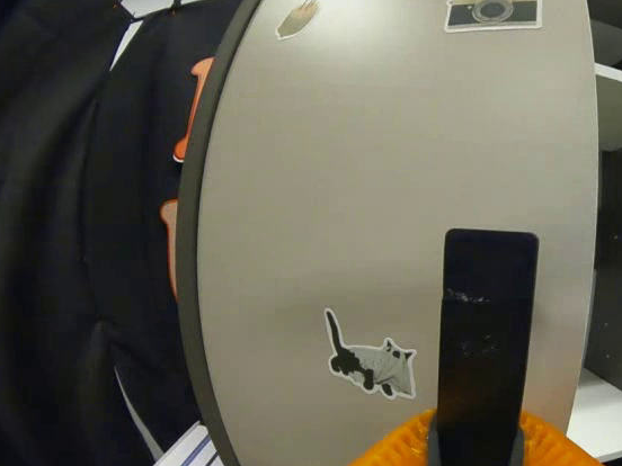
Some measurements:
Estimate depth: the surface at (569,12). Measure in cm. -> Approximately 13.6 centimeters.
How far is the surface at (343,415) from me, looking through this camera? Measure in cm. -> The depth is 21.1 centimeters.
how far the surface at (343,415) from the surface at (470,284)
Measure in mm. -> About 159 millimeters, straight-line.
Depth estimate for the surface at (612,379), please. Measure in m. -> Looks like 0.371 meters.
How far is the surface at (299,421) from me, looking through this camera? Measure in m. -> Looks like 0.232 meters.
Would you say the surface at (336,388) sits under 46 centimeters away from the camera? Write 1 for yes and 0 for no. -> 1
